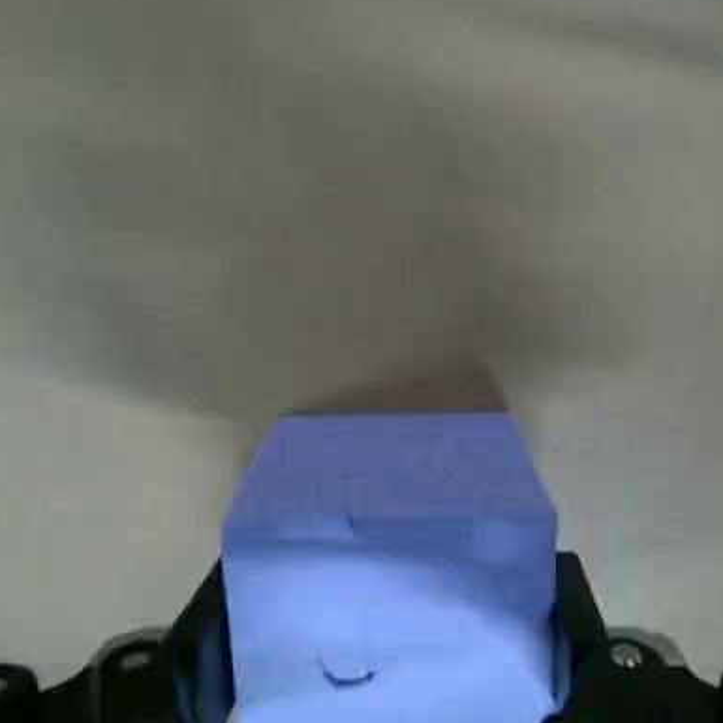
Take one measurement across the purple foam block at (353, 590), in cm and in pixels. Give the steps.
Real size ≈ 5.5 cm
Endpoints: (228, 590), (553, 590)
Size in pixels = 553 − 228 = 325 px
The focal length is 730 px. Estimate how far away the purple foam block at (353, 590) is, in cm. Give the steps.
Distance from the camera = focal length × real size / size in pixels = 730 × 5.5 / 325 = 12.4 cm
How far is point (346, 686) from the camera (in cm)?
12.5
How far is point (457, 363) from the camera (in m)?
0.18
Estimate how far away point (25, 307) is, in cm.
17.4
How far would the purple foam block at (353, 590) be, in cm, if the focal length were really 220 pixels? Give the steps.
Distance from the camera = focal length × real size / size in pixels = 220 × 5.5 / 325 = 3.7 cm
